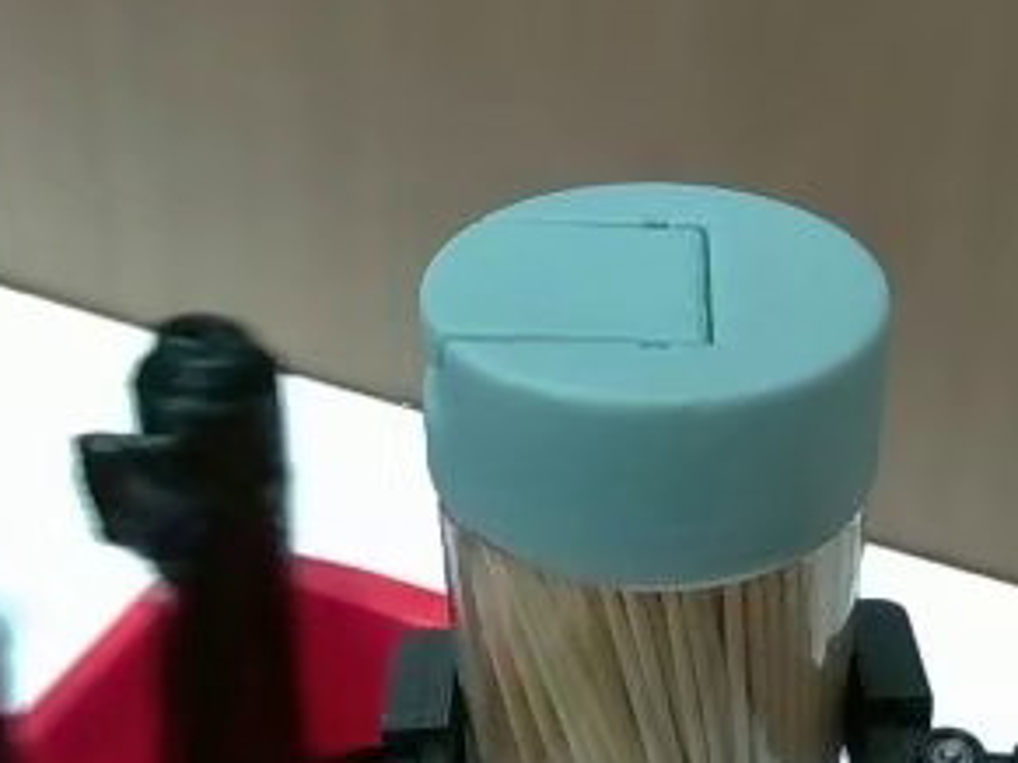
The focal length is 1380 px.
Question: Does the grey-blue lid located at 652,358 measure wider than 0.1 meters across? Yes or no?
Answer: No

Question: How far away does the grey-blue lid located at 652,358 sit from the point where this was shot in m?
Answer: 0.119

